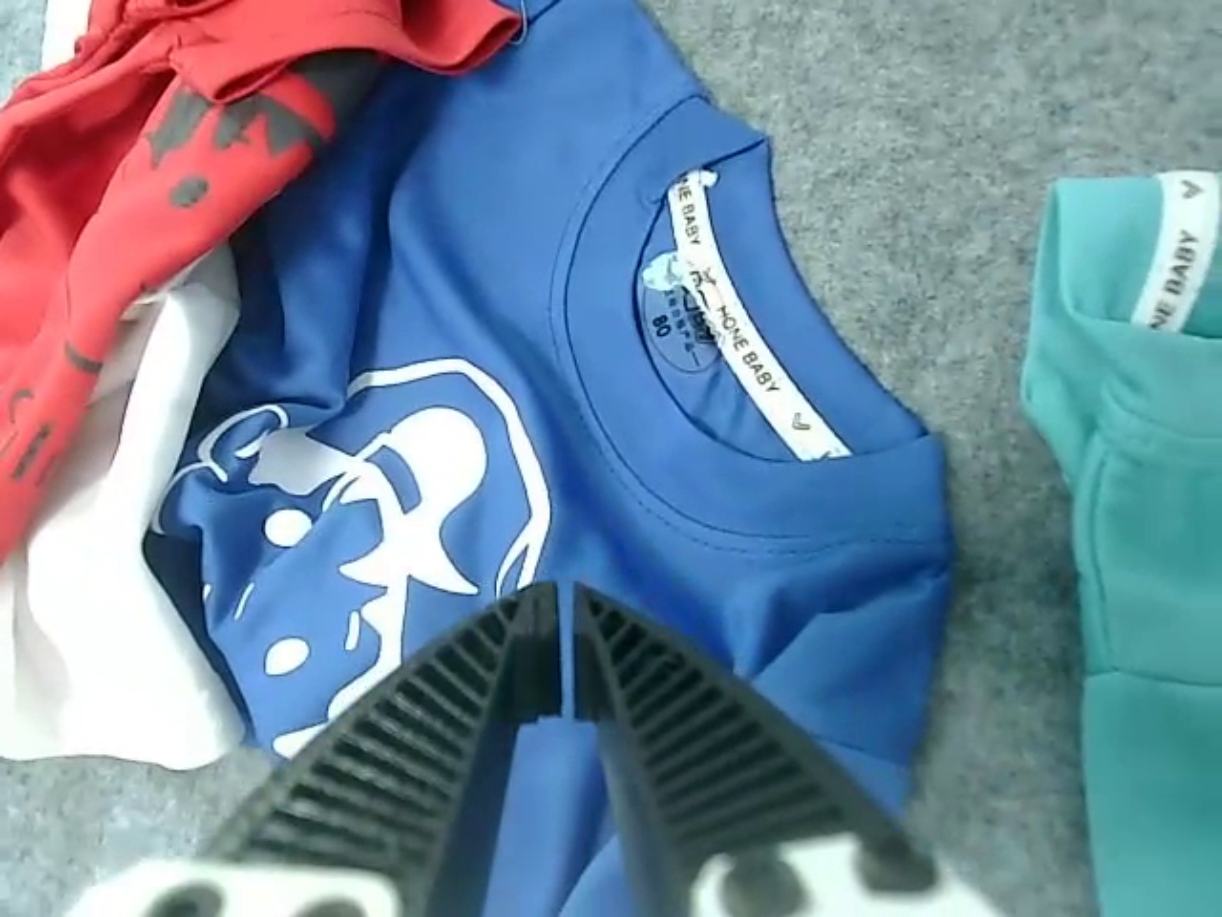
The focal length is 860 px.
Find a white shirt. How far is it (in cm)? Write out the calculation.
Location: (115, 631)
Edges: (121, 327), (121, 757)
Span in pixels = 757 - 327 = 430 px
Physical span: about 11.7 cm
Distance from the camera = focal length * physical span / span in pixels = 860 * 11.7 / 430 = 23.4 cm
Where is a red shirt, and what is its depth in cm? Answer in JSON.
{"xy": [170, 151], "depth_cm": 22.7}
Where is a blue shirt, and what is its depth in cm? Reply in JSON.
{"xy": [571, 289], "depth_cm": 24.0}
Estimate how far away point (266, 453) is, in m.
0.236
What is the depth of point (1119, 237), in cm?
17.0
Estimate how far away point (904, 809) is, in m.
0.191
